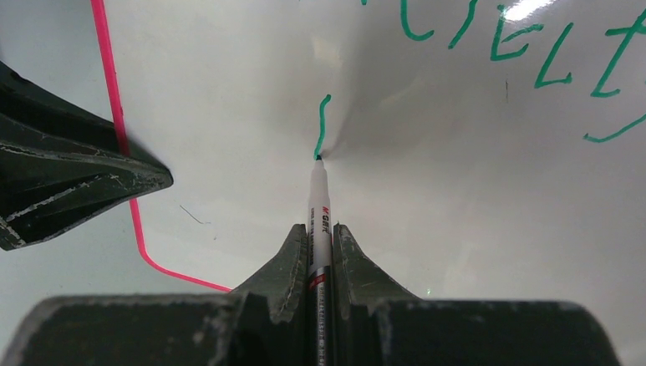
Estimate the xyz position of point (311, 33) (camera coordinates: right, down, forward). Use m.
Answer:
(-0.005, -0.063, 0.151)

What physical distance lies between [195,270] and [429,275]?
17.9cm

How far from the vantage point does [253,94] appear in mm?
175

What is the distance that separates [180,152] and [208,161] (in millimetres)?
17

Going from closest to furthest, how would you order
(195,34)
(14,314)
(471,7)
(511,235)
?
(471,7)
(195,34)
(511,235)
(14,314)

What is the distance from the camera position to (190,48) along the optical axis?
0.540 feet

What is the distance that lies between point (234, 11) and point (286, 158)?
7.6 centimetres

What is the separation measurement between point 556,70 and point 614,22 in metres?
0.022

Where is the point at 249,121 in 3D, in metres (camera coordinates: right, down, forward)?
(-0.038, -0.031, 0.185)

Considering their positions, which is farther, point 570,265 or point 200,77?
point 570,265

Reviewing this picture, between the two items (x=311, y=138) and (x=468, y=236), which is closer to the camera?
(x=311, y=138)

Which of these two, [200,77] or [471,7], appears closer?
[471,7]

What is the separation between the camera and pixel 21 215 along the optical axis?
17.8cm

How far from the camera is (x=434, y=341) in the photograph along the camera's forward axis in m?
0.032

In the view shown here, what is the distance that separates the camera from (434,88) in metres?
0.158

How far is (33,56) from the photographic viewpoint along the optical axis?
0.324m

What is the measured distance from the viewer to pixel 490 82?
0.499 ft

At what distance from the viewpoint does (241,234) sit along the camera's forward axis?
246mm

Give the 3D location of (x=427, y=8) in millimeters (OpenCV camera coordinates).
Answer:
(40, -67, 138)

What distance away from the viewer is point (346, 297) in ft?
0.241

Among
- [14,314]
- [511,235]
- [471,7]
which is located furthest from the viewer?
[14,314]

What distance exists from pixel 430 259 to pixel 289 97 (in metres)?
0.137

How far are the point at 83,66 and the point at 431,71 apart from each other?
1.053ft
